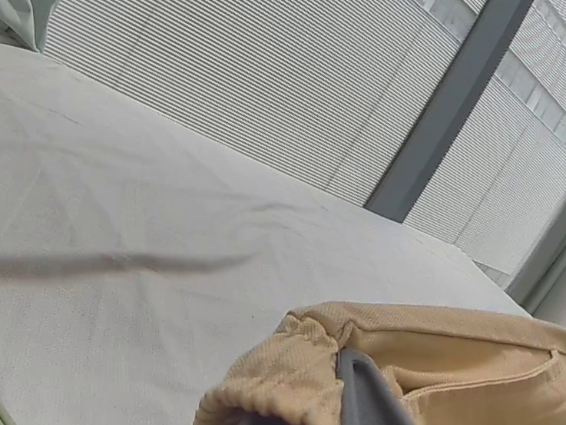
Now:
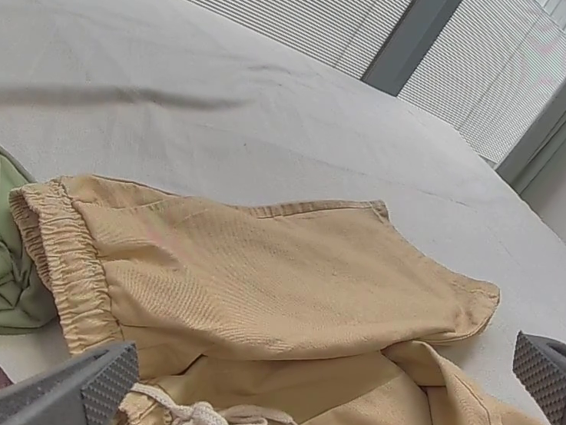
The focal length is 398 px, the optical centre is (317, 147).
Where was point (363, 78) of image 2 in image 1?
[367, 204]
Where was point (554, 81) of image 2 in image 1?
[558, 193]
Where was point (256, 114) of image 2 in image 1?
[261, 271]
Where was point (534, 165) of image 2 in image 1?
[544, 281]
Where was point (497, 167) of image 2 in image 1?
[506, 287]
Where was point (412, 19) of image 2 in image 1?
[415, 143]
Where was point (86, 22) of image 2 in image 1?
[75, 161]
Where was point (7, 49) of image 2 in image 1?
out of view
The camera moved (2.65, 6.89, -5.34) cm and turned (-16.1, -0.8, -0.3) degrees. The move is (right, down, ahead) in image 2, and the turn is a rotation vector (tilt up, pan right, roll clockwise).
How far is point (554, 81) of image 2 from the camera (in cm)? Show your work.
In image 1: (558, 193)
Lens distortion: too large to triangulate
Estimated depth ≈ 191.6 cm
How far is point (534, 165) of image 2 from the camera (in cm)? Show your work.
In image 1: (544, 281)
Lens distortion: too large to triangulate
Estimated depth ≈ 194.3 cm
